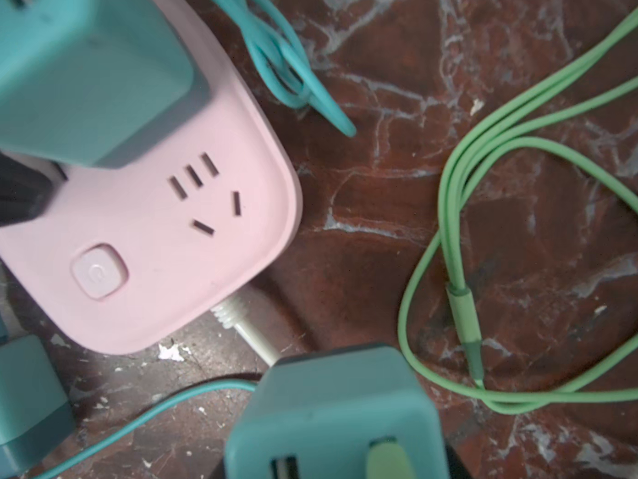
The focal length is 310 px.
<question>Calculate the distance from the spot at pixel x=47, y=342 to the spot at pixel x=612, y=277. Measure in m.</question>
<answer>0.255 m</answer>
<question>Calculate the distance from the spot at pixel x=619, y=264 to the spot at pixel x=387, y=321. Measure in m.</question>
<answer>0.106 m</answer>
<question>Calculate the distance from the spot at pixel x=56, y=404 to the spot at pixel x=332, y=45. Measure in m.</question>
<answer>0.184 m</answer>
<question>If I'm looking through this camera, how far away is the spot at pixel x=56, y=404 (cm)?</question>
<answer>14.0 cm</answer>
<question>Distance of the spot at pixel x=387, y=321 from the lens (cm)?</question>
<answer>13.8 cm</answer>
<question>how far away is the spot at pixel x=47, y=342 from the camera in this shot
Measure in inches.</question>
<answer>5.8 in</answer>
